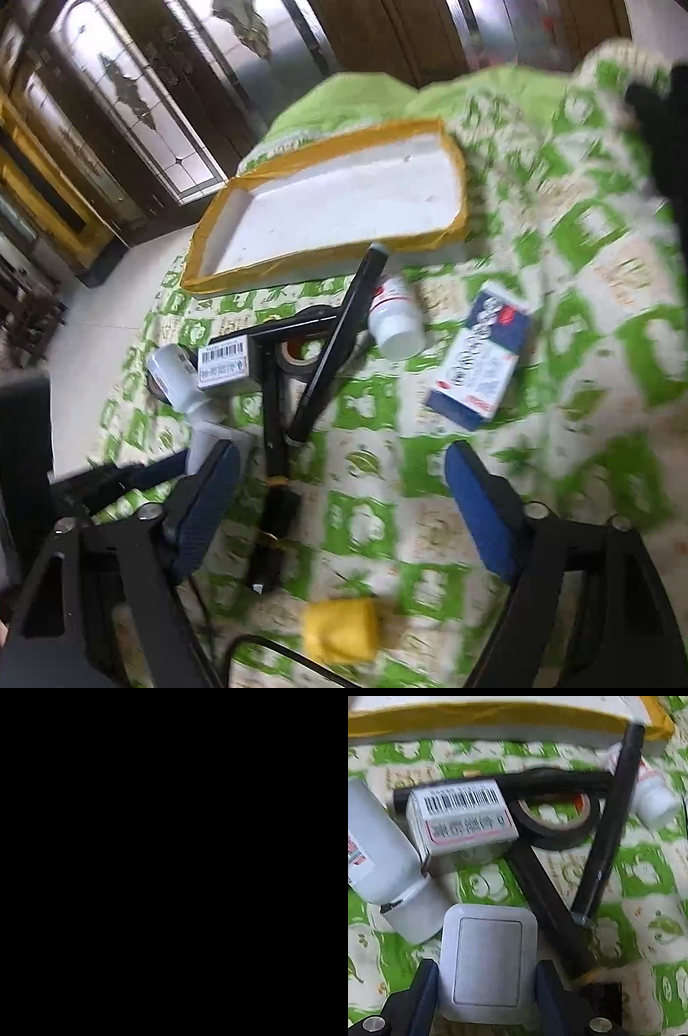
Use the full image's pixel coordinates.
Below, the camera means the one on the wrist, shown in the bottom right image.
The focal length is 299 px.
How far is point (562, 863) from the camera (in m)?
0.172
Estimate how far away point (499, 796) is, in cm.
14.7
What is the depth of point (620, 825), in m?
0.158
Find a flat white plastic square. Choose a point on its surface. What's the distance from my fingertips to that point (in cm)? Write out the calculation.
Where the fingertips would meet: at (484, 966), depth ≈ 13.1 cm
Flat white plastic square: at (488, 964), depth ≈ 11.3 cm
Forward = object depth − fingertip depth = 11.3 − 13.1 = -1.8 cm
Right of the fingertips ≈ 0.1 cm
Down from the fingertips ≈ -0.5 cm
Straight-line distance = √(forward² + right² + down²) = √((-1.8)² + 0.1² + (-0.5)²) = 1.9 cm
